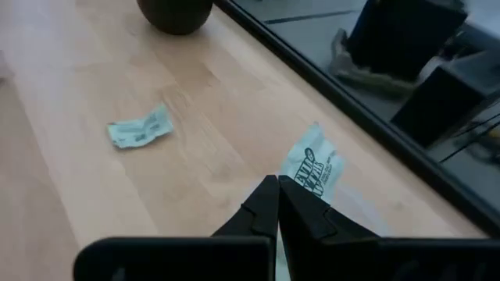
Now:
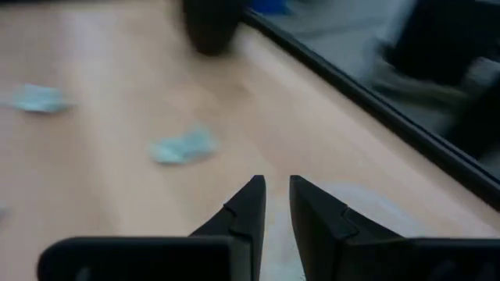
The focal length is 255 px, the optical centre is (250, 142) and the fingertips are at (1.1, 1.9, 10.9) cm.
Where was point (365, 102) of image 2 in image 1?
[328, 91]
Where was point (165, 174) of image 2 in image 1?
[120, 158]
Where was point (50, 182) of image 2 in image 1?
out of view
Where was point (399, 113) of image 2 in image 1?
[359, 103]
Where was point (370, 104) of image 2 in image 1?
[334, 93]
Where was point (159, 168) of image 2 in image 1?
[113, 152]
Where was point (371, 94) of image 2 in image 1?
[334, 83]
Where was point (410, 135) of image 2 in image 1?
[369, 125]
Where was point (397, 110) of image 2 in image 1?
[357, 100]
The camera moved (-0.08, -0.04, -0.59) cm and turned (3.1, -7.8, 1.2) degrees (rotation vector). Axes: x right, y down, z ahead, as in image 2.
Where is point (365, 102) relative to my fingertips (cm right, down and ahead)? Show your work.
Same point in image 1: (328, 91)
Lens distortion: small
With the camera's turn undone = (328, 91) rotated by (-3.1, 7.8, -1.2) degrees = (366, 101)
Shift in x = 366 - 365 = 1 px, too small to triangulate
Depth by eye ~ 32.2 cm
Right of the camera = (x - centre x) * depth / focal length = (365 - 250) * 32.2 / 255 = 14.5 cm
Down from the camera = (y - centre y) * depth / focal length = (102 - 142) * 32.2 / 255 = -5.1 cm
From the fingertips = (right, down, depth) - fingertips = (14.5, -5.1, 32.2) - (1.1, 1.9, 10.9) = (13.4, -7.0, 21.3) cm
Between the fingers? no
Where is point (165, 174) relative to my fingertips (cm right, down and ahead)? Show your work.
Same point in image 1: (120, 158)
Lens distortion: small
With the camera's turn undone = (120, 158) rotated by (-3.1, 7.8, -1.2) degrees = (161, 173)
Shift in x = 161 - 165 = -4 px, too small to triangulate
Depth by eye ~ 23.0 cm
Right of the camera = (x - centre x) * depth / focal length = (165 - 250) * 23.0 / 255 = -7.7 cm
Down from the camera = (y - centre y) * depth / focal length = (174 - 142) * 23.0 / 255 = 2.9 cm
From the fingertips = (right, down, depth) - fingertips = (-7.7, 2.9, 23.0) - (1.1, 1.9, 10.9) = (-8.8, 1.0, 12.1) cm
Between the fingers? no
